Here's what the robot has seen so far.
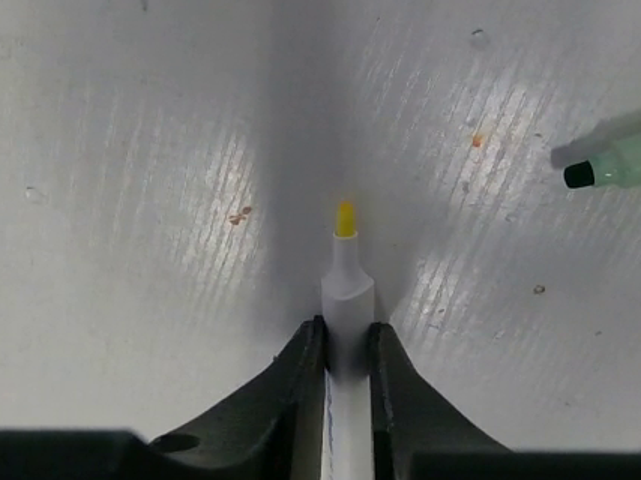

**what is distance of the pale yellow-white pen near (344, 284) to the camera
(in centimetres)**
Its depth is about 13.9 centimetres.

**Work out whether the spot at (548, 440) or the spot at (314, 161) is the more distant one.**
I'd go with the spot at (548, 440).

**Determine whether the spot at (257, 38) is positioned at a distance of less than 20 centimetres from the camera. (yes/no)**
yes

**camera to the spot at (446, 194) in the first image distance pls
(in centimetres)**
The depth is 13.2 centimetres.

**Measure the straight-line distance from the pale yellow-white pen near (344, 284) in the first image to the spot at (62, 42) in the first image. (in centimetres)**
~7.7 centimetres

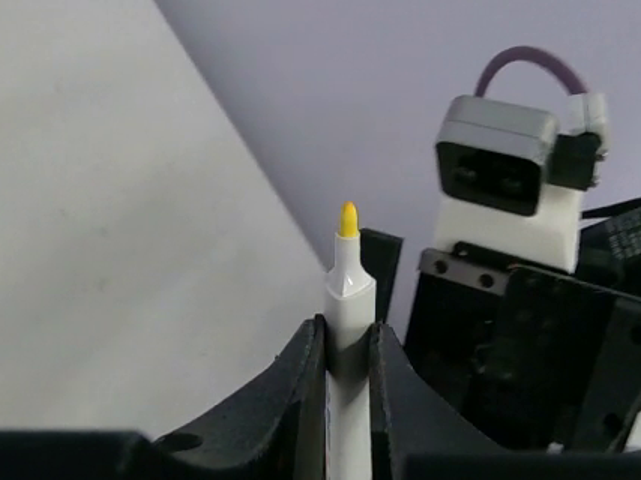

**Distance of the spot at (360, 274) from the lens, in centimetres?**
The depth is 14.1 centimetres.

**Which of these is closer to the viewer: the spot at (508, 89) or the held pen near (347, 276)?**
Should be the held pen near (347, 276).

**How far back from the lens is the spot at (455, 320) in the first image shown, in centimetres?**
Depth: 14.7 centimetres.

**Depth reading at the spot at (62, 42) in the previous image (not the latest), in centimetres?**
Close to 12.1 centimetres.

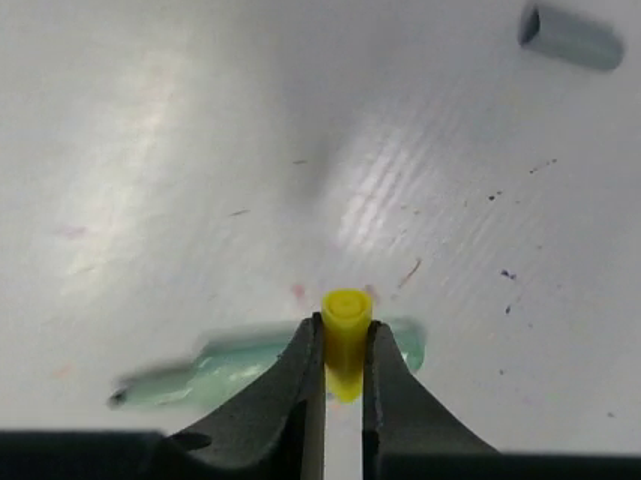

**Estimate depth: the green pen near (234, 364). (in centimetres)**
Its depth is about 21.3 centimetres.

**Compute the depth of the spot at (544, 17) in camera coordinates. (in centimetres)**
It's about 17.0 centimetres away.

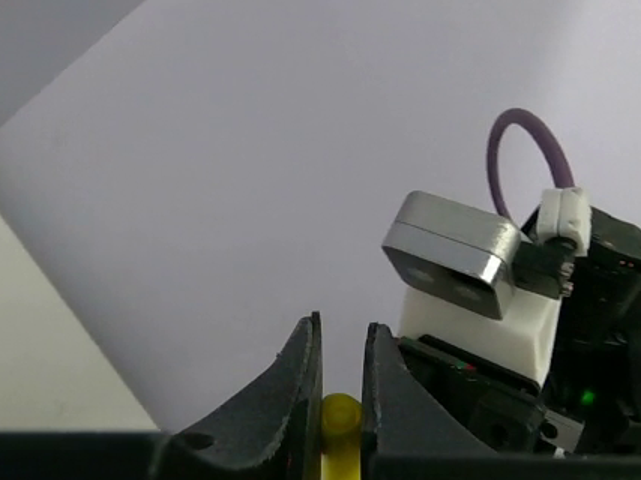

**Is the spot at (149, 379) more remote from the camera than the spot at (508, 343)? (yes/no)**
yes

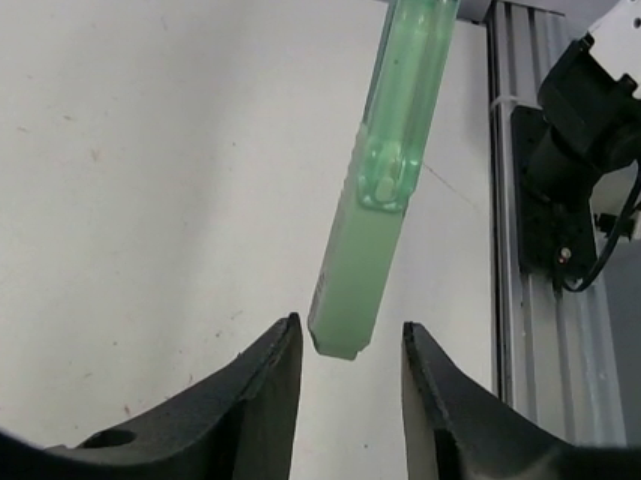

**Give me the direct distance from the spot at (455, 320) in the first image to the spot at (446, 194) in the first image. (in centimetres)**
I get 3.5 centimetres.

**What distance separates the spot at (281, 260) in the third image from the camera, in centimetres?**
I'd say 20.5 centimetres.

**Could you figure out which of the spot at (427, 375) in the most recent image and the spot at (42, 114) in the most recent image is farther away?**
Probably the spot at (42, 114) in the most recent image.

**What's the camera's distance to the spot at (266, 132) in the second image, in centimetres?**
That's 77.5 centimetres.

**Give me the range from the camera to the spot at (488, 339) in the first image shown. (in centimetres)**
Estimated at 15.0 centimetres.

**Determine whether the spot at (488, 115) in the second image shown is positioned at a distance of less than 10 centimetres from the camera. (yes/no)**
no

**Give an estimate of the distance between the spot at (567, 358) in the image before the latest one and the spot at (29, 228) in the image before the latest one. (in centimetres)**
Roughly 76.4 centimetres.

